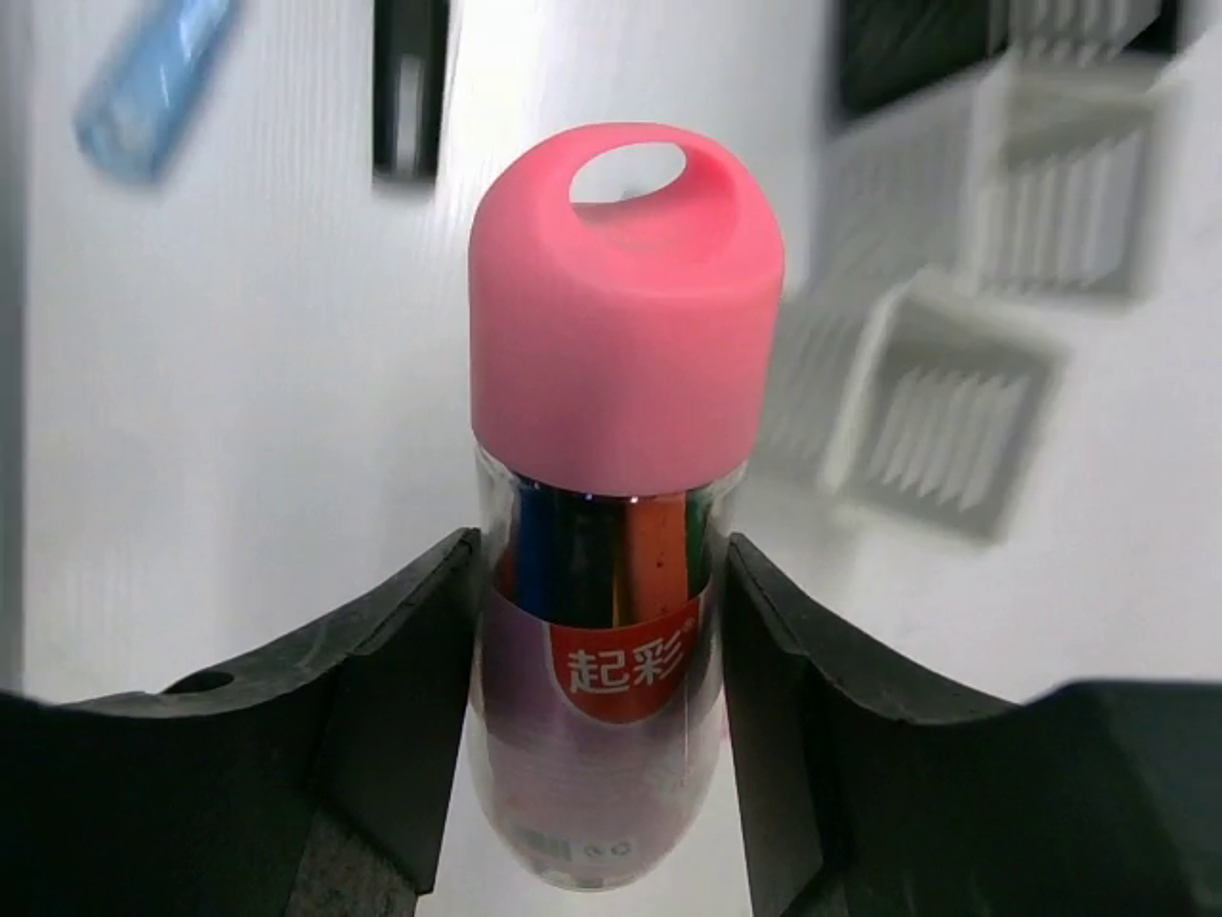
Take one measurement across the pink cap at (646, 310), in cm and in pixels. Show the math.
Real size ≈ 3.7 cm
Opposite edges: (472, 310), (776, 310)
Apparent size = 776 - 472 = 304 px
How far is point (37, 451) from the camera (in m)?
0.281
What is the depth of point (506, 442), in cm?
9.6
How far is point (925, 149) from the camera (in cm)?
27.3
